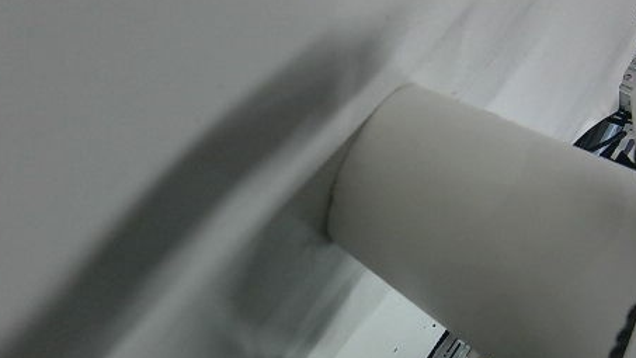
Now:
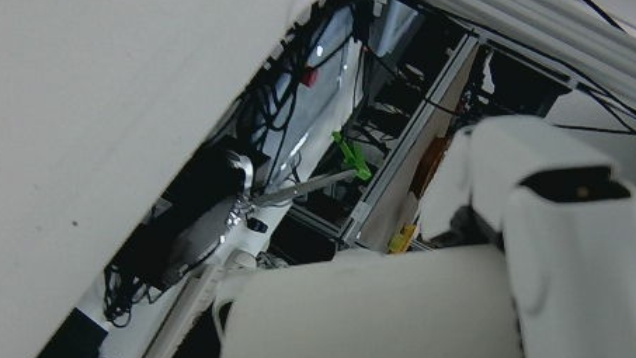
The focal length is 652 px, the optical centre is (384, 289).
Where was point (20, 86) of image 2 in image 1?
hidden
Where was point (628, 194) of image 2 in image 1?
on the gripper
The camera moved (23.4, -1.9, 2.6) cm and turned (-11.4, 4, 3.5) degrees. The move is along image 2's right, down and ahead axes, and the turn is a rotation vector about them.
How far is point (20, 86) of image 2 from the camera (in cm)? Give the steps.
In image 1: hidden, so can't triangulate
Depth by eye ~ 36.7 cm
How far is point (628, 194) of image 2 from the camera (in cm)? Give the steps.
In image 1: it moves with the camera, so can't triangulate
Depth by eye ~ 9.2 cm
